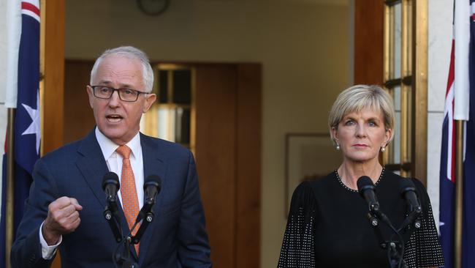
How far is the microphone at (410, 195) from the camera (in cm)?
489.8
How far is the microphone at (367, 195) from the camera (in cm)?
484.8
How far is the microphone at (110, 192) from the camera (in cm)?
453.5
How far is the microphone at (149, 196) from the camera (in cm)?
457.8
